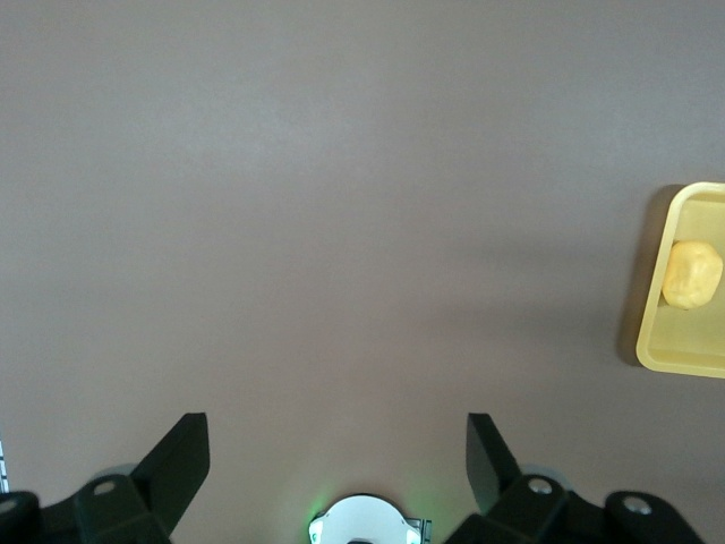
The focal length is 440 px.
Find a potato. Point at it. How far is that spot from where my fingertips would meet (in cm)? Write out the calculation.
Where the fingertips would meet: pixel (338, 442), depth ~ 16.4 cm
Potato: pixel (693, 272), depth ~ 56.7 cm
Ahead = object depth - fingertip depth = 56.7 - 16.4 = 40.3 cm
Right of the fingertips ~ 43.8 cm
Down from the fingertips ~ -6.8 cm
Straight-line distance = sqrt(ahead**2 + right**2 + down**2) = sqrt(40.3**2 + 43.8**2 + (-6.8)**2) = 59.9 cm
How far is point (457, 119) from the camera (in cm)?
59.3
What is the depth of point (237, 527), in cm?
76.4
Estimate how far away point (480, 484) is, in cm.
13.3
